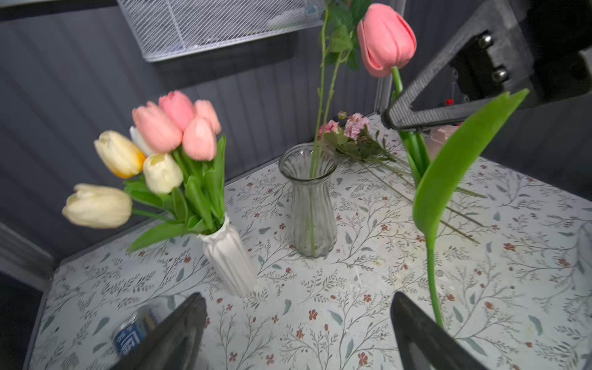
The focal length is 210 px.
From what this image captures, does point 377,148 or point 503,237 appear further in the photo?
point 377,148

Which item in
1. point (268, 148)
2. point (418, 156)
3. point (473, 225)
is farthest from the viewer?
point (268, 148)

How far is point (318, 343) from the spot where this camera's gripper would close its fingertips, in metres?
0.316

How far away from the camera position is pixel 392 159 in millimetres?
631

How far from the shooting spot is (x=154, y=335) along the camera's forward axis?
0.068 metres

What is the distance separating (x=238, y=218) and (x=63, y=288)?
39.6 cm

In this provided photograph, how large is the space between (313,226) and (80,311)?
1.641 ft

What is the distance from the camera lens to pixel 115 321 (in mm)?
399

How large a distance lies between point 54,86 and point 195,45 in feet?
0.880

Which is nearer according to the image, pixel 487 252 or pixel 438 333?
pixel 438 333

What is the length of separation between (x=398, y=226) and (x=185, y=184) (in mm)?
451

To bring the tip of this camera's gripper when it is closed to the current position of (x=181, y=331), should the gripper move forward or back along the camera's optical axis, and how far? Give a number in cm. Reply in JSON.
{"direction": "back", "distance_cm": 1.9}

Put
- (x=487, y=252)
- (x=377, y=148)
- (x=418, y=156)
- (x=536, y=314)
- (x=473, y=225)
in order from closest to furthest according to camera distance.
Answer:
1. (x=418, y=156)
2. (x=536, y=314)
3. (x=487, y=252)
4. (x=473, y=225)
5. (x=377, y=148)

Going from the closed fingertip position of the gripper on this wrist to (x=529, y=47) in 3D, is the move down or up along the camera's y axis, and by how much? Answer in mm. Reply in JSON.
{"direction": "up", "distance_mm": 115}

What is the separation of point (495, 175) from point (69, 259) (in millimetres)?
1126

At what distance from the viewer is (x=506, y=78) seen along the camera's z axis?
0.112m

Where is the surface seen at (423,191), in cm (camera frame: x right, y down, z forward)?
(8.3, 0.4, 13.6)

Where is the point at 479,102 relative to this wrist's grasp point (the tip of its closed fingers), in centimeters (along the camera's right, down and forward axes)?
(11.1, -9.7, 3.0)

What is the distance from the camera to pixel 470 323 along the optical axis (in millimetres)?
339

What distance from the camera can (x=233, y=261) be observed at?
33.2 centimetres

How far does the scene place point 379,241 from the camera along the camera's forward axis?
463 mm

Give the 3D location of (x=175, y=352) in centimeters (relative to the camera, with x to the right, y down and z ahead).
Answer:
(-4.4, 5.7, 7.5)

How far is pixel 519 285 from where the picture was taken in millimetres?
370

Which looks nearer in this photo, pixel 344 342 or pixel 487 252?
pixel 344 342

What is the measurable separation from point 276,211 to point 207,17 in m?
0.413

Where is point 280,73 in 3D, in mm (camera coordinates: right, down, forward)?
(-45, -304, 604)

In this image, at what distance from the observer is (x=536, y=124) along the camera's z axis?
0.548 m
